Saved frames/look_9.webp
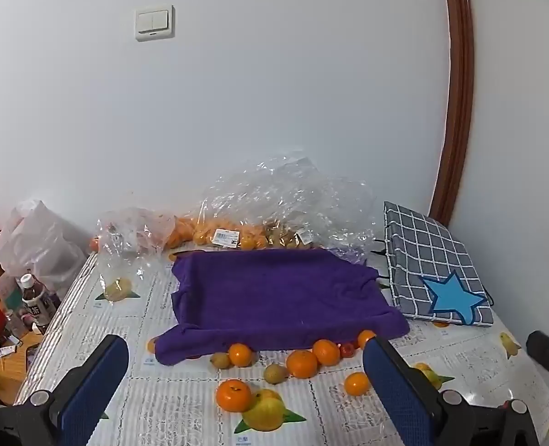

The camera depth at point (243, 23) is 20.6 in.
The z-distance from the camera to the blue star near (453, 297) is 18.6 in.
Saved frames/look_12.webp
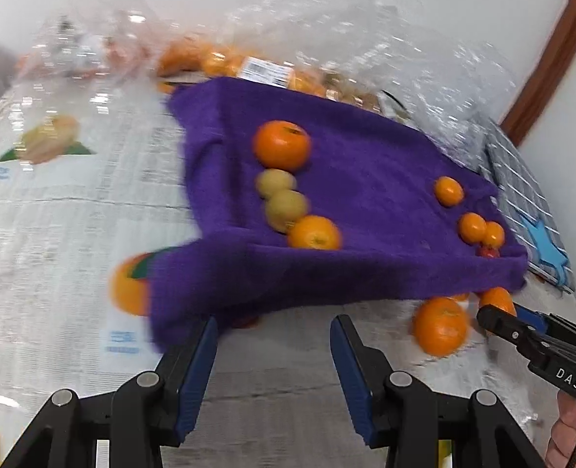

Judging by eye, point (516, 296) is 10.6 in from the camera.
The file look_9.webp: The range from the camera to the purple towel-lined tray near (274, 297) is 18.8 in.
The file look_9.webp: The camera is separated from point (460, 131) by 26.1 in.
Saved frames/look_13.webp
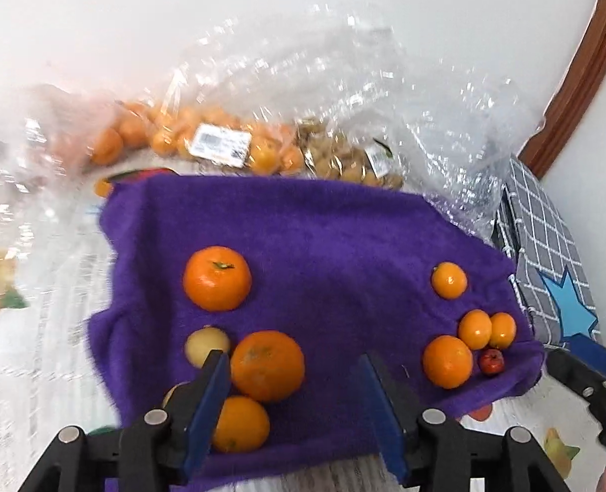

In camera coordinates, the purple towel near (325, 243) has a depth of 10.6 in.
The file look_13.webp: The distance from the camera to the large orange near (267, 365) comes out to 6.0 in.
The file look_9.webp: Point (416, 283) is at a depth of 20.2 in.
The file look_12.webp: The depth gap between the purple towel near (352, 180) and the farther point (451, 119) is 3.5 in.
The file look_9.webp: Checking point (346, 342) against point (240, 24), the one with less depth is point (346, 342).
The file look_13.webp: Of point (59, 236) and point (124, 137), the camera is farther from point (124, 137).
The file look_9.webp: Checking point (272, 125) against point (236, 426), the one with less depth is point (236, 426).
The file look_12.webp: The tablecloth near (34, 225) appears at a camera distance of 5.3 in.
